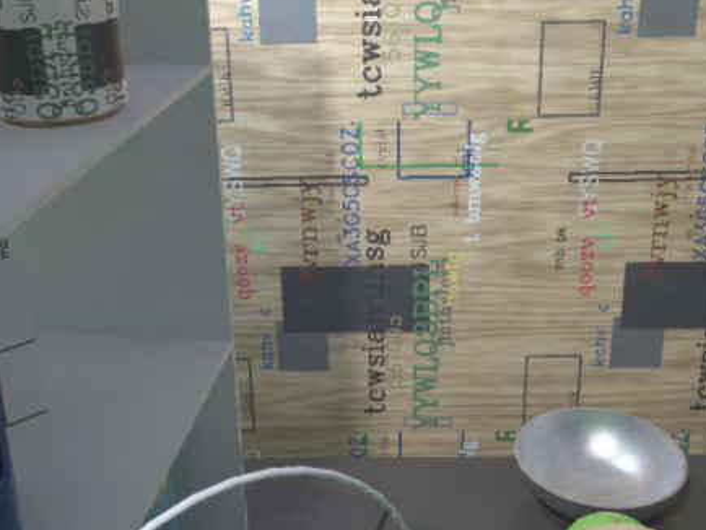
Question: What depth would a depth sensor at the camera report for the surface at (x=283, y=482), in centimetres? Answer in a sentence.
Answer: It's roughly 83.1 cm from the lens.

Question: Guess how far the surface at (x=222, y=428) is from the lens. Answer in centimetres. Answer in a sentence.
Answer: Its depth is about 69.2 cm.

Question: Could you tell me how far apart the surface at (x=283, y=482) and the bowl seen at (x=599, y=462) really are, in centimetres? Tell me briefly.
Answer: About 28.3 cm apart.

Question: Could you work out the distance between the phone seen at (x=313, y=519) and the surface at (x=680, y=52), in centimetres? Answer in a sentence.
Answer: I get 57.4 cm.

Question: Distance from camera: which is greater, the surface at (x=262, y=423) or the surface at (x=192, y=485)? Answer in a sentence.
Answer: The surface at (x=262, y=423) is further away.

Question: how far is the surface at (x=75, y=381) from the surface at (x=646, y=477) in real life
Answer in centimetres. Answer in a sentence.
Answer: My estimate is 49.3 cm.

